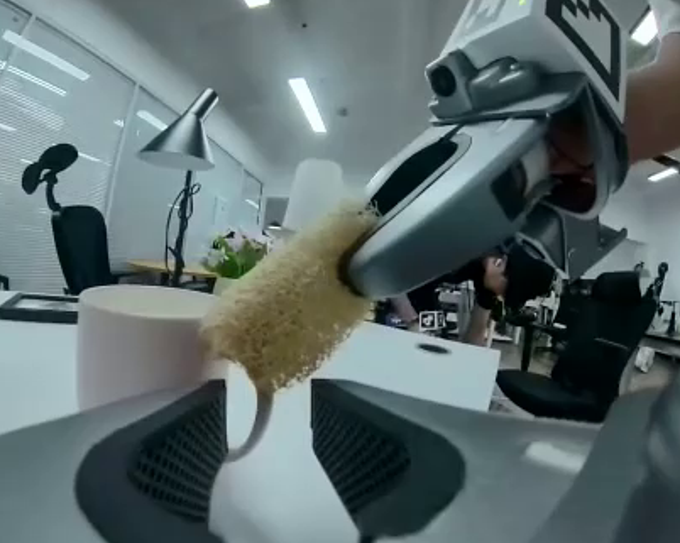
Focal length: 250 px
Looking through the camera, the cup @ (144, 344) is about 0.073m away.
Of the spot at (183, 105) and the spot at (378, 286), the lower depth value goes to the spot at (378, 286).
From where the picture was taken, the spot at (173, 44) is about 1.710m away.
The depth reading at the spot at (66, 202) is 1.096m.
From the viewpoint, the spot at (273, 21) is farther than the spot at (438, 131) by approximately 1.888m.
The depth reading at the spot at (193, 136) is 0.358m.
